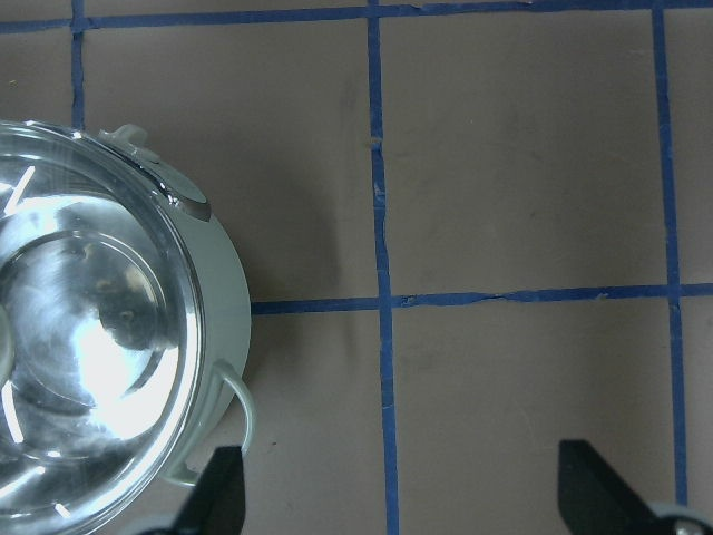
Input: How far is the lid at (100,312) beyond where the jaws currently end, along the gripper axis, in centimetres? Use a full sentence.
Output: Along the gripper's pointing direction, the lid at (100,312) lies ahead of the fingertips by 21.2cm.
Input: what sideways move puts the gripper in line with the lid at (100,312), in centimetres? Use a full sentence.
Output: Centering the tool tip on the lid at (100,312) calls for a sideways translation of 19.8cm left.
